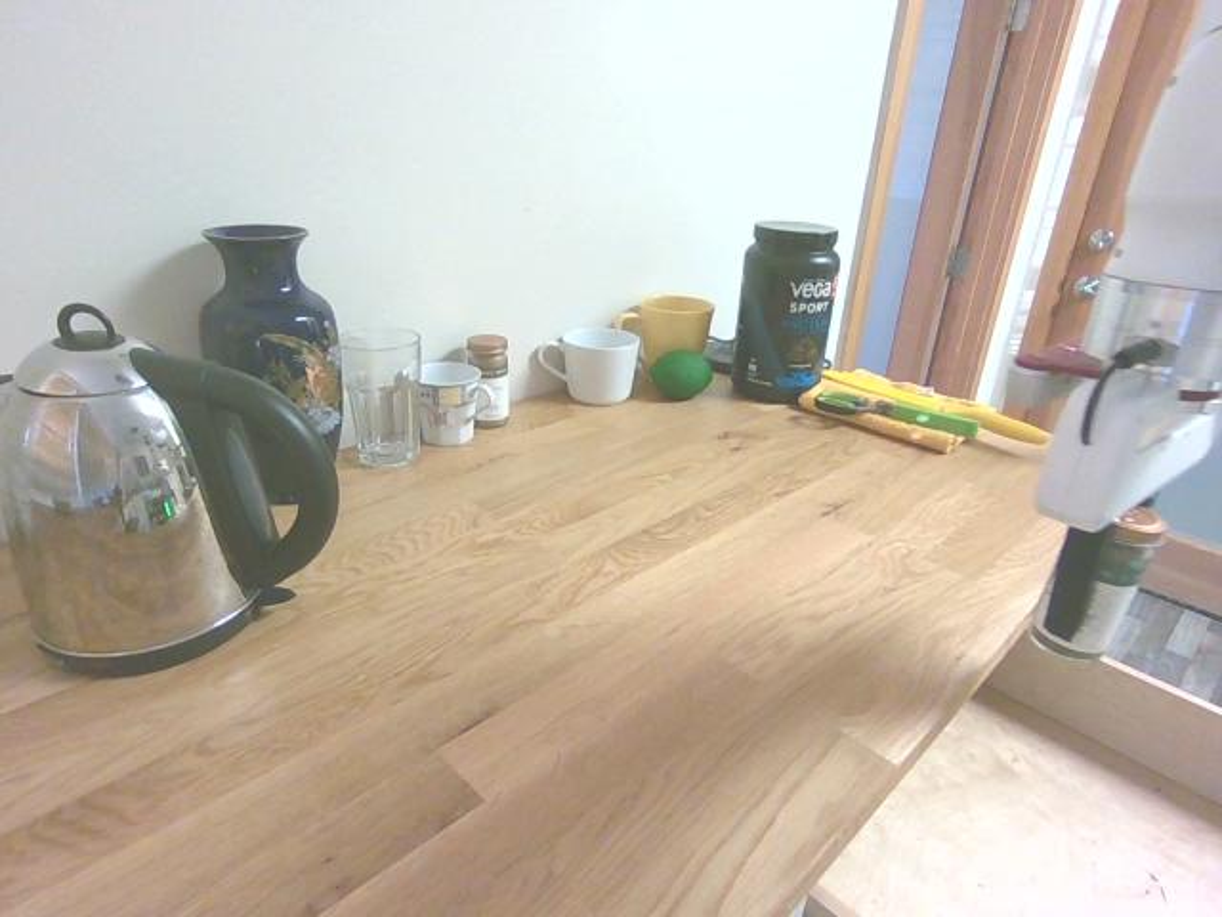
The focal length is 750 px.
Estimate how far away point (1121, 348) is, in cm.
41.6
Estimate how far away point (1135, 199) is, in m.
0.408
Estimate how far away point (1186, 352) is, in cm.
39.6
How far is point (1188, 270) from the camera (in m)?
0.388
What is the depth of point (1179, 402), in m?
0.415
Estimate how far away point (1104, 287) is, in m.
0.429
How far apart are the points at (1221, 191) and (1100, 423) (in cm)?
12.5
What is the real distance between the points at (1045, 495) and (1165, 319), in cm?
11.1
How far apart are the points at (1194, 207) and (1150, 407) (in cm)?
10.3
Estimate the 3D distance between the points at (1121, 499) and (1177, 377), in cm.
7.1
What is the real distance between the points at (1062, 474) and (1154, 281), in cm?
11.4
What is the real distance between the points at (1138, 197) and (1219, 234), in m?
0.044
